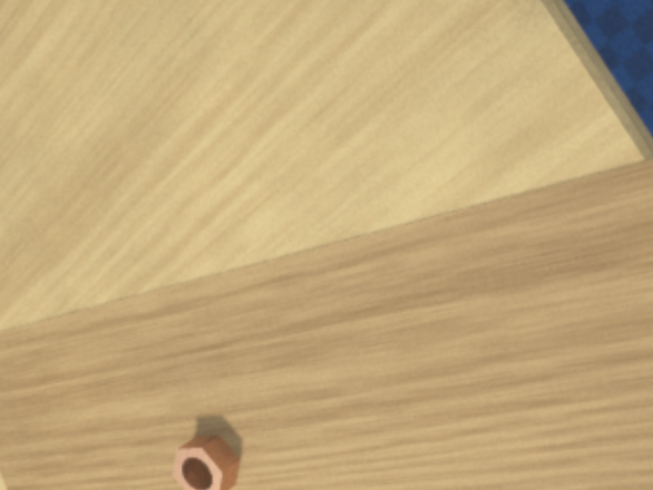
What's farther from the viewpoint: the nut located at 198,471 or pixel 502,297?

nut located at 198,471

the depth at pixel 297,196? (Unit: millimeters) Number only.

209

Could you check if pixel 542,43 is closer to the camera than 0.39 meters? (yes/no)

Yes.

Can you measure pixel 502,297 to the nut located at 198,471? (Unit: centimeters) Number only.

13.1

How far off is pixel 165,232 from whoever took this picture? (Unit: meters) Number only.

0.237

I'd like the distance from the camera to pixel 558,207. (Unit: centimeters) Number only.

17.1

